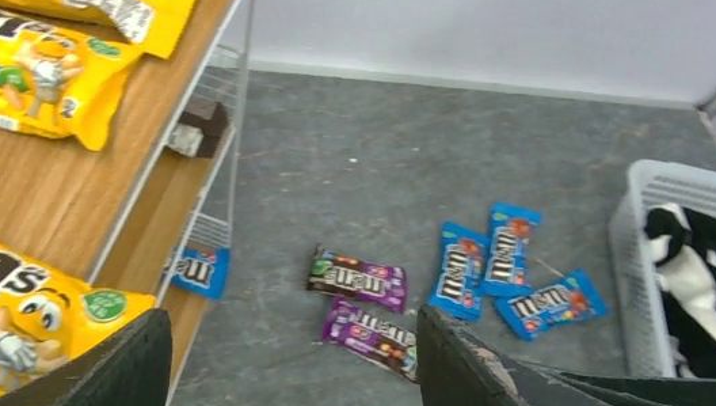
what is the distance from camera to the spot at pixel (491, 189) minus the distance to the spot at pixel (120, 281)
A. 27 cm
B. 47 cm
B
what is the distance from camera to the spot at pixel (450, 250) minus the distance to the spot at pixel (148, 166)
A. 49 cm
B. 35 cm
A
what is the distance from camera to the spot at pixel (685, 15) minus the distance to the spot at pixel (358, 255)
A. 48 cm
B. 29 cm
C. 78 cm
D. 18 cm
D
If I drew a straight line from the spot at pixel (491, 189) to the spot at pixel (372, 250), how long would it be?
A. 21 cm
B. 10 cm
A
